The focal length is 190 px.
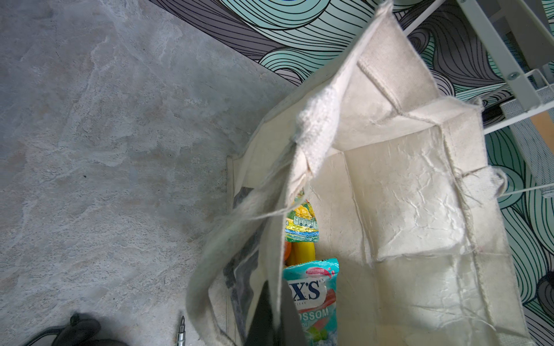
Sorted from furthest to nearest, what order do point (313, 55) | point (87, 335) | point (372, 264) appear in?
point (313, 55), point (372, 264), point (87, 335)

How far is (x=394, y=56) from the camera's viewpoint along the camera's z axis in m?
0.128

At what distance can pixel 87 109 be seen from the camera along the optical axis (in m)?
0.282

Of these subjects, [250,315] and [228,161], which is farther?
[228,161]

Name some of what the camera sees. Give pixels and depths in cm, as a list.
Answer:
- teal-red packet (311,296): 24.8 cm
- yellow banana (303,253): 30.1 cm

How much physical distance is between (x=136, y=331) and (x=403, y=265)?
1.169 ft

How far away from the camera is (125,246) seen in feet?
0.834

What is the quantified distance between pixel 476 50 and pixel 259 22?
56.8 centimetres

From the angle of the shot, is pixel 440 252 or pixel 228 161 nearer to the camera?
pixel 440 252

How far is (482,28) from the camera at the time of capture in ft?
0.724

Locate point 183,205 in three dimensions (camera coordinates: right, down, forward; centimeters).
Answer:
(-14.1, 3.9, 30.6)

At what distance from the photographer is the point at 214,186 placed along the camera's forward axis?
1.122ft

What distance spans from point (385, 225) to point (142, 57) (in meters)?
0.486

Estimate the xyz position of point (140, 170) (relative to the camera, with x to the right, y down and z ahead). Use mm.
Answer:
(-198, -11, 291)

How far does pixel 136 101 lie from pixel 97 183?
140 mm

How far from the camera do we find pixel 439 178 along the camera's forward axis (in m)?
0.216

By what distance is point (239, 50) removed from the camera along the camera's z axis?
0.505 meters

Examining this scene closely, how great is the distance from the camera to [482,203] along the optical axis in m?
0.204
